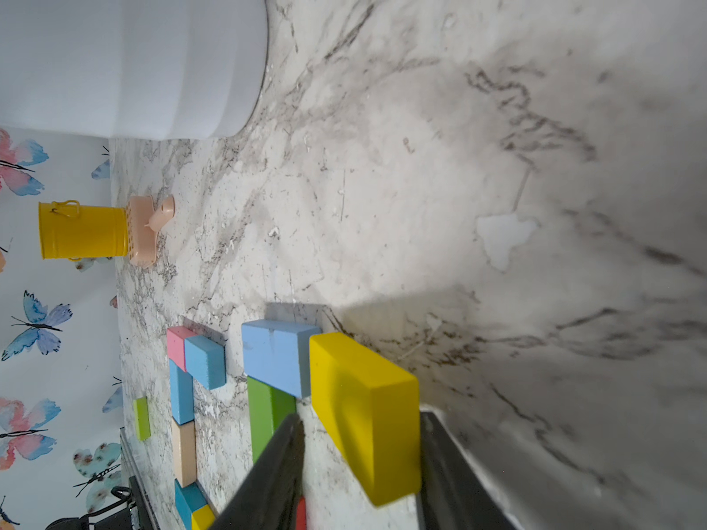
Question: Could you tell me how far to the left or right the light blue block at x=203, y=352 is from the fingers? Roughly is fine.
Answer: 12 cm to the left

Question: In the image seen by the wrist camera, must the arm shift upward or downward to aim at the yellow block at x=364, y=392?
Answer: Up

Question: What's the remaining forward stroke to the light blue block at x=203, y=352? Roughly is fine.
Answer: 12 cm

